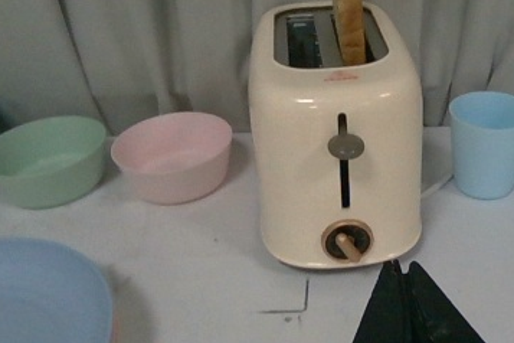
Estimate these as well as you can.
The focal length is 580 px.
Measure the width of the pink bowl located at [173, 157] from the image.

Around 11.1 cm.

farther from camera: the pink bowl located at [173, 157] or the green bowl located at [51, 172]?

The pink bowl.

